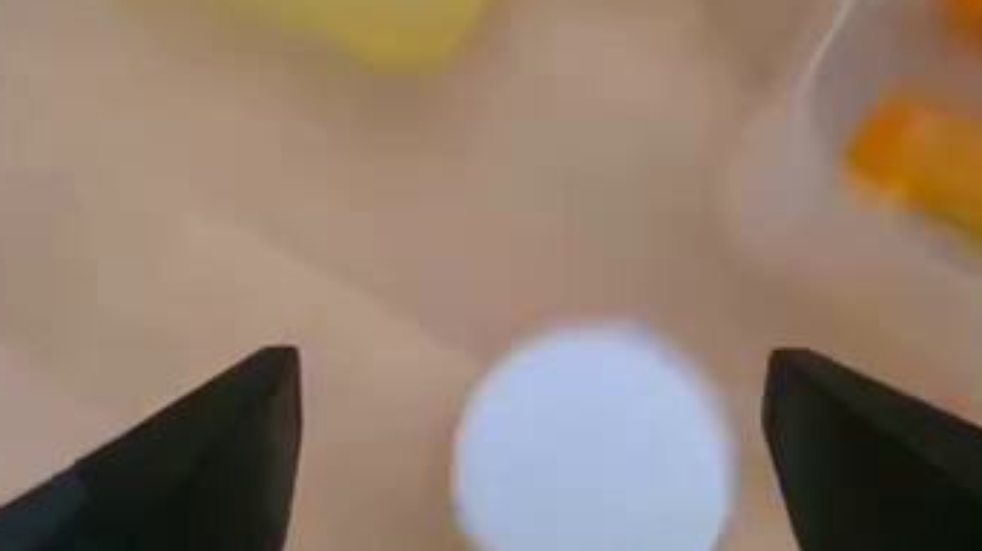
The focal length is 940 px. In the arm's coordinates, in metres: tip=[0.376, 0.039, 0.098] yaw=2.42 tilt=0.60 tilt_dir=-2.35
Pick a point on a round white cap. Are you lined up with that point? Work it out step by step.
Round white cap: at (592, 469)
Going straight down, the gripper lands at: (522, 399)
Gap right in the picture ≈ 0.011 m
Gap up in the picture ≈ -0.011 m
Picture right, in the arm's axes = (cos(yaw), sin(yaw)) = (cos(2.42), sin(2.42)) = (-0.751, 0.661)
Picture up, in the arm's axes = (-sin(yaw), cos(yaw)) = (-0.661, -0.751)
Move = gap right * picture right + gap up * picture up = 0.011 * (-0.751, 0.661) + (-0.011) * (-0.661, -0.751) = (-0.001, 0.016) m
New position = tip + move = (0.376, 0.039) + (-0.001, 0.016) = (0.375, 0.055) m
Distance to move = sqrt((-0.001)^2 + 0.016^2) = 0.016 m
Lined up (within 0.02 m)? 0.016 < 0.02, so yes
